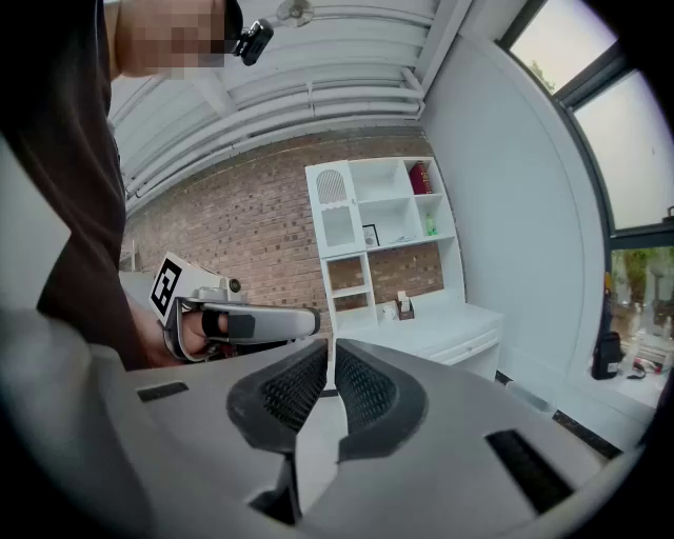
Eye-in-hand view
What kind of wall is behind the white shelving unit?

A brick wall.

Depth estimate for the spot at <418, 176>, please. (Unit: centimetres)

around 104.5 cm

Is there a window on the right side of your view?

Yes, there is a dark-framed window on the right.

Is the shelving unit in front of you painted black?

No, the shelving unit is white.

